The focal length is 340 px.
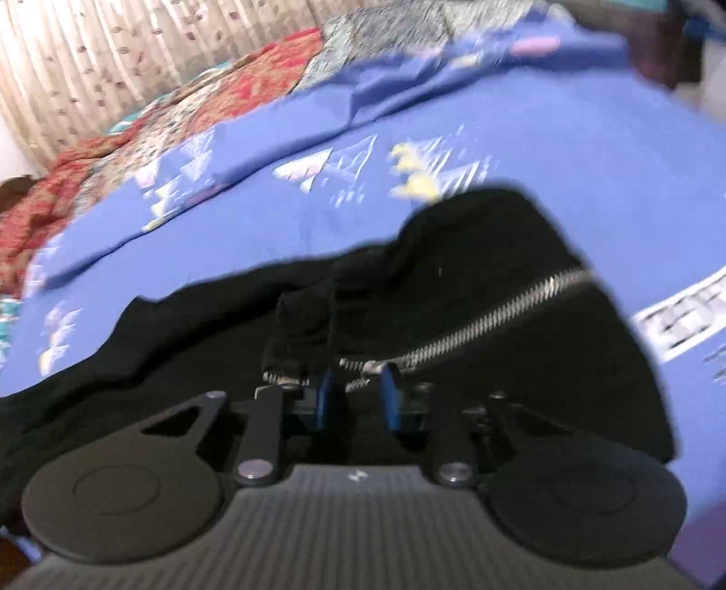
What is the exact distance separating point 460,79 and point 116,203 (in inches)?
27.39

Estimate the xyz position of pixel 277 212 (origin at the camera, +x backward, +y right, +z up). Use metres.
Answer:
(-0.343, -0.084, 0.087)

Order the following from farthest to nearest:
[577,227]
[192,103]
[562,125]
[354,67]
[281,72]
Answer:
1. [192,103]
2. [281,72]
3. [354,67]
4. [562,125]
5. [577,227]

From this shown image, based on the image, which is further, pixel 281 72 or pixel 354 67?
pixel 281 72

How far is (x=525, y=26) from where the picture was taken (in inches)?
16.70

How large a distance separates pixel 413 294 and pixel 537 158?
0.196m

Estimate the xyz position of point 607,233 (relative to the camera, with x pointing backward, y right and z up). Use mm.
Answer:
(-173, 161, 40)

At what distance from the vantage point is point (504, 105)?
338mm

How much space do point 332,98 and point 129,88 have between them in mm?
1146

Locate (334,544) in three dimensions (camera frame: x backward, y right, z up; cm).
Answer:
(-4.0, -0.3, -3.6)

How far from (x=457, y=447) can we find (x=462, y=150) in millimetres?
298

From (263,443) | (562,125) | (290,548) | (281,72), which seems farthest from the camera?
(281,72)

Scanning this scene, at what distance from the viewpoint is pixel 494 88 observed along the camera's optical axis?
0.386 m

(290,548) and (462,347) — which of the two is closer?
(290,548)

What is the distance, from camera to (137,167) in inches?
22.66

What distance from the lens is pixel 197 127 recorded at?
54.2 centimetres

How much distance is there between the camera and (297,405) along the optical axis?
3.70 inches

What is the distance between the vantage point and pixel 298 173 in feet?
1.284

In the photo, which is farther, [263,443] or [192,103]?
[192,103]

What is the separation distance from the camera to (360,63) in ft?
1.527

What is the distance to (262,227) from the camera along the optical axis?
1.089 ft

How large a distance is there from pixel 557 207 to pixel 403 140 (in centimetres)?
20.9

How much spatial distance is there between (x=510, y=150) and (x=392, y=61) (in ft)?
1.021
